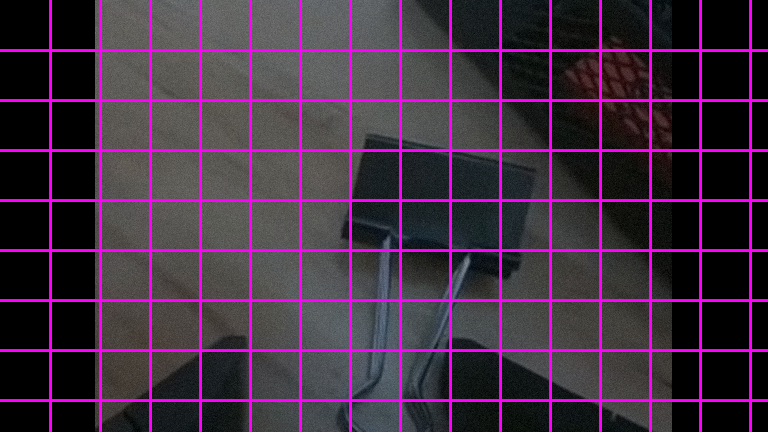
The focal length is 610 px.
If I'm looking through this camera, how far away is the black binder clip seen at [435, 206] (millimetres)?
120 mm
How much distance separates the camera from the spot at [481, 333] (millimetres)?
118 mm
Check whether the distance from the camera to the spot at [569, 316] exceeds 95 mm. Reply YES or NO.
YES
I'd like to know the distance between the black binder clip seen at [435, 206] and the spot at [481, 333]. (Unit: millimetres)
26 mm
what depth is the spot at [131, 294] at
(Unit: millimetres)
112 mm
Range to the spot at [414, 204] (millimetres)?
120 mm
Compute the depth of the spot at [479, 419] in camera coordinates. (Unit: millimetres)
91 mm
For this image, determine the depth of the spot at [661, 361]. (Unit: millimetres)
120 mm
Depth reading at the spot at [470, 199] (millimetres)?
121 mm
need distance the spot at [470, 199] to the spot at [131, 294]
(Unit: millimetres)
68 mm
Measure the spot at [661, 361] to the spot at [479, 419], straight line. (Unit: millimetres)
47 mm
